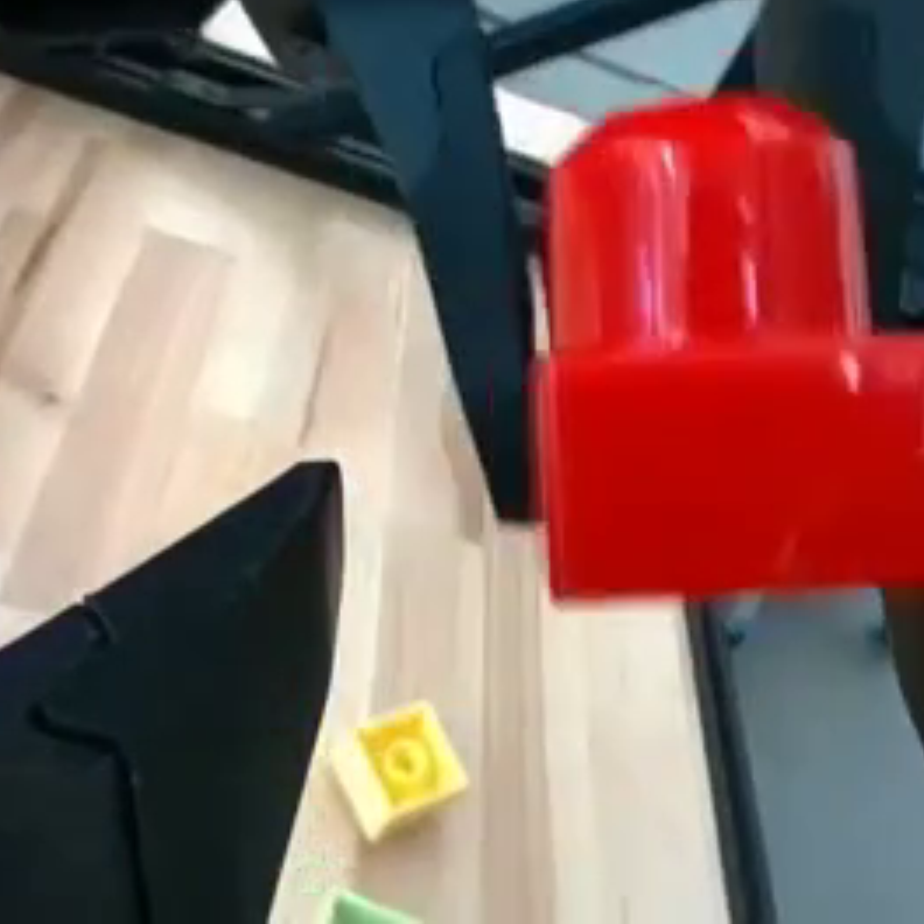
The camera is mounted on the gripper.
<question>Suppose a person claims the yellow block near (397, 764) is farther from the lens than the small red plastic block near (747, 421). Is that person wrong or right?</question>
<answer>Right</answer>
<question>Which side of the yellow block near (397, 764) would I tap, right or left as seen in the image, to move it farther from the small red plastic block near (747, 421)?</question>
<answer>Right</answer>
<question>To pass between the yellow block near (397, 764) and the small red plastic block near (747, 421) without going around either, which side of the yellow block near (397, 764) should the fingers skim past, right or left?</question>
<answer>Right</answer>
<question>If the yellow block near (397, 764) is ranked as more distant from the camera than the small red plastic block near (747, 421), is that ranking correct or wrong?</question>
<answer>Correct</answer>
